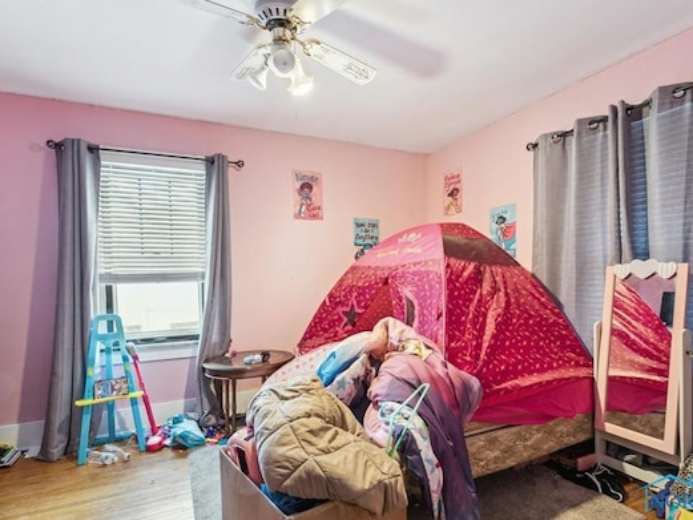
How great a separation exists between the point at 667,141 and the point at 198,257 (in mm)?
2985

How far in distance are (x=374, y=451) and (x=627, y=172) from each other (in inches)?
76.7

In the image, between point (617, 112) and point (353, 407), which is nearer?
point (353, 407)

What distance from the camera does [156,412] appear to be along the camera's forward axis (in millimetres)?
3021

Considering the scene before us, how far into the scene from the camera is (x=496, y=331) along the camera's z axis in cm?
211

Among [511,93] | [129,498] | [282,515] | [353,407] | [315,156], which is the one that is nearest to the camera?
[282,515]

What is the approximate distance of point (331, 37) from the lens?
202 cm

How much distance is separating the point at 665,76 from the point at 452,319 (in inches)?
64.7

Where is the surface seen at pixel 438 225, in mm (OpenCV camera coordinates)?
(562, -211, 2523)

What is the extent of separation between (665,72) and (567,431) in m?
1.89

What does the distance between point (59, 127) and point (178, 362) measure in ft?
5.81

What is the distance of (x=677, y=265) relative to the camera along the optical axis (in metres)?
1.87

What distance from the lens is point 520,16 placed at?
1853 mm

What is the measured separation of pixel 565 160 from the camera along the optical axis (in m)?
2.57

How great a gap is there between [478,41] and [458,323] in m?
1.42

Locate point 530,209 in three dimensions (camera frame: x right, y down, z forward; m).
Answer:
(1.30, -0.36, 2.91)

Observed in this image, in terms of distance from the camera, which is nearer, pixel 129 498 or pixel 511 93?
pixel 129 498

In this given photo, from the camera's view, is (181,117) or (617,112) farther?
(181,117)

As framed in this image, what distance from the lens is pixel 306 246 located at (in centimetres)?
351

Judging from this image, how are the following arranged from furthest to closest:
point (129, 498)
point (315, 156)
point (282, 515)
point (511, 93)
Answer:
point (315, 156), point (511, 93), point (129, 498), point (282, 515)

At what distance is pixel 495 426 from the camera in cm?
190

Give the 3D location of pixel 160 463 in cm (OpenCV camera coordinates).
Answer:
(-109, 119, 250)

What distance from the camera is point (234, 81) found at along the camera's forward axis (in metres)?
2.50
